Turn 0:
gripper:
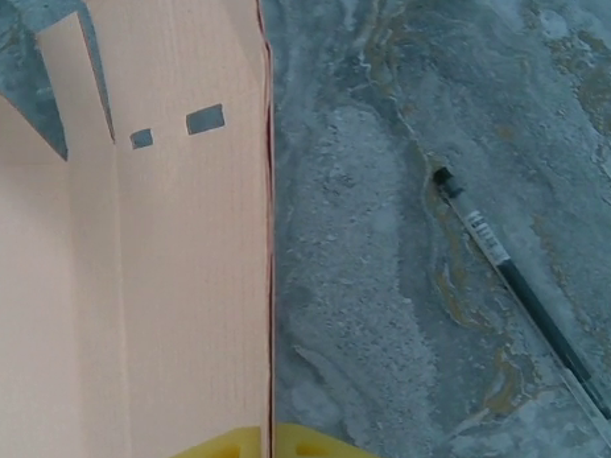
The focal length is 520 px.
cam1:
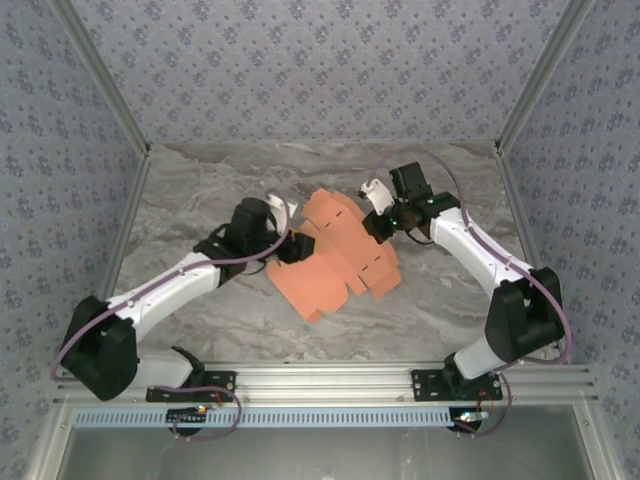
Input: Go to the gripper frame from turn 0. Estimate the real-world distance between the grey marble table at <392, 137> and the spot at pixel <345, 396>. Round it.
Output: About 13 cm
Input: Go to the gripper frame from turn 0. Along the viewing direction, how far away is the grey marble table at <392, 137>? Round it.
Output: About 27 cm
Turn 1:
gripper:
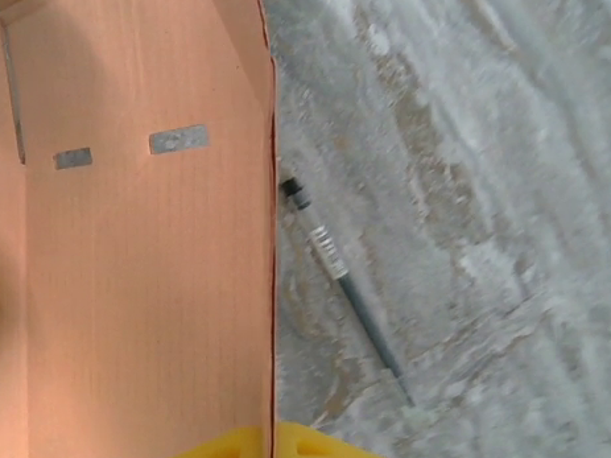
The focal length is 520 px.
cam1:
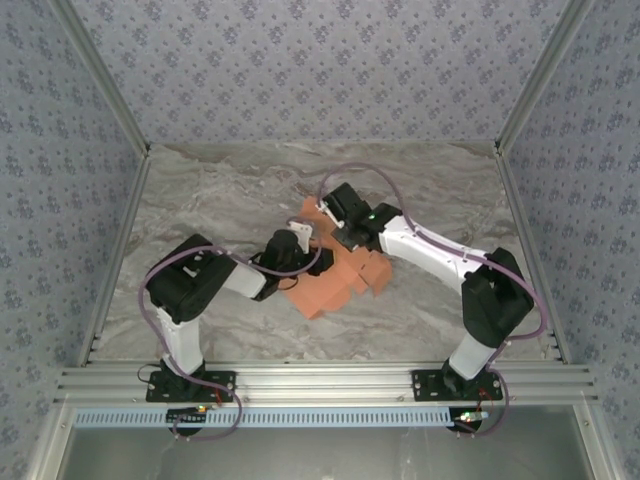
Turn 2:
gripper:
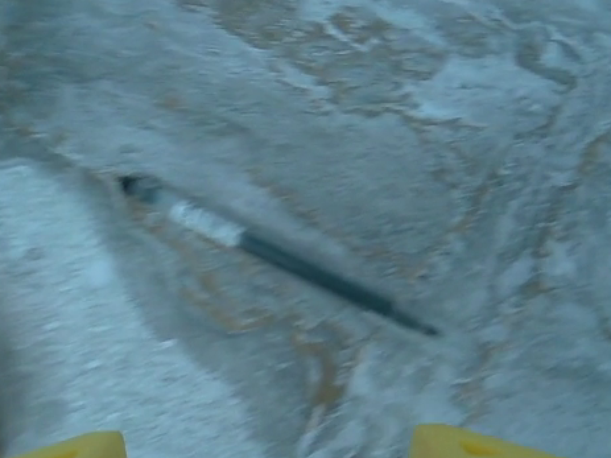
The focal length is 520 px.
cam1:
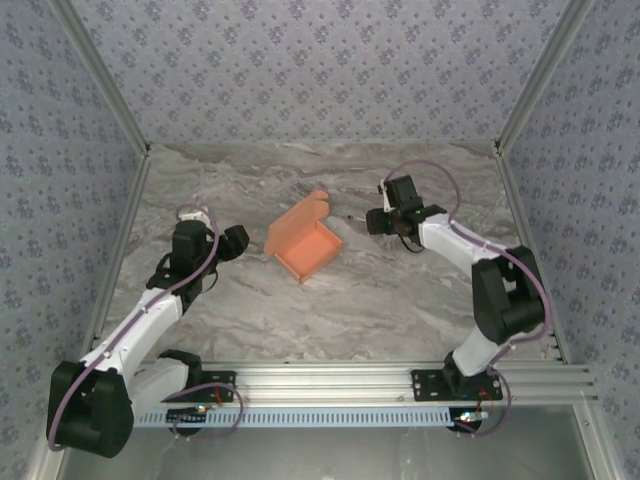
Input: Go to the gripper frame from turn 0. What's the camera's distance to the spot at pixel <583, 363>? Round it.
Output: About 24 cm
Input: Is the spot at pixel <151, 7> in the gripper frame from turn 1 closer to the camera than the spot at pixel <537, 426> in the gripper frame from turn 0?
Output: Yes
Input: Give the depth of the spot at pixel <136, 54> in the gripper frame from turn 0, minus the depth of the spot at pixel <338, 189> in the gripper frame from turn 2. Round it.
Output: -4 cm
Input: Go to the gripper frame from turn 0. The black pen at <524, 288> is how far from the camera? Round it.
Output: About 24 cm
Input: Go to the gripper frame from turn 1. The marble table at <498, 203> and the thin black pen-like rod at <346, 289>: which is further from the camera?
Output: The marble table
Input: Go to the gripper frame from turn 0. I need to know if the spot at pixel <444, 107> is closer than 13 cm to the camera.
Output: No
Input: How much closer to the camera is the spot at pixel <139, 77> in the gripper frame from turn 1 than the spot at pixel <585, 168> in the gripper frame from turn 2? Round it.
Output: 4 cm
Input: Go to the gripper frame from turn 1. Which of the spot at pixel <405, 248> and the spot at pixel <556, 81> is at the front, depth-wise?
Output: The spot at pixel <405, 248>
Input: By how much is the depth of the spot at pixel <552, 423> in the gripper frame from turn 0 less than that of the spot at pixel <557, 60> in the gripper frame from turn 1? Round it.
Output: 13 cm
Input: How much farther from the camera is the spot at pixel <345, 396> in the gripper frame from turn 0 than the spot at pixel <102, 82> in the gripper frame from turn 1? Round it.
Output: 7 cm
